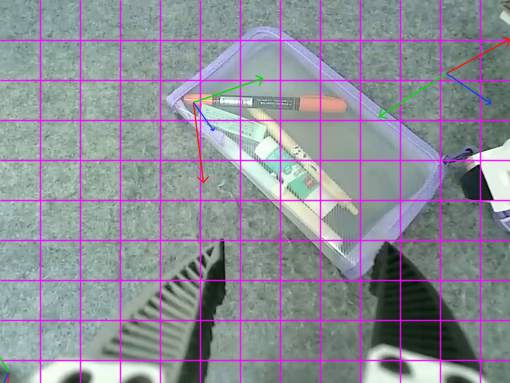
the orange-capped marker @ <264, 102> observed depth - 330 millimetres
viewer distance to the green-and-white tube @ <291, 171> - 315 millimetres
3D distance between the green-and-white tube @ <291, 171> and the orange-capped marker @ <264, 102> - 70 millimetres
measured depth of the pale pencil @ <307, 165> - 316 millimetres
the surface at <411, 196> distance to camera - 310 millimetres
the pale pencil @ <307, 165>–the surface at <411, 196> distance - 92 millimetres
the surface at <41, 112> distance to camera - 328 millimetres
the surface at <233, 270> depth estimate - 298 millimetres
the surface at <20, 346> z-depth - 287 millimetres
